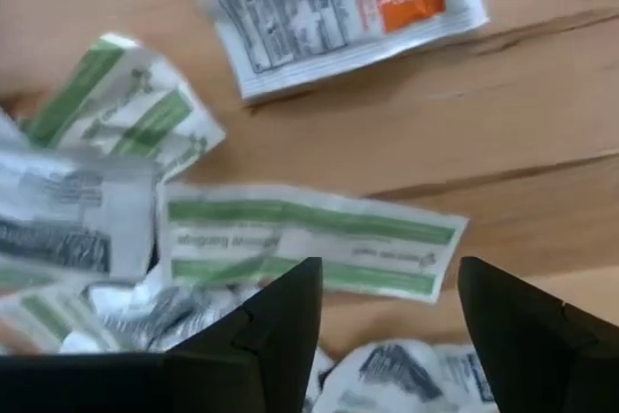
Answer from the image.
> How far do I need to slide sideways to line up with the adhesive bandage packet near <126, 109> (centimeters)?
It's 6.6 centimeters to the left.
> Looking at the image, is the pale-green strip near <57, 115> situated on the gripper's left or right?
Looks like left.
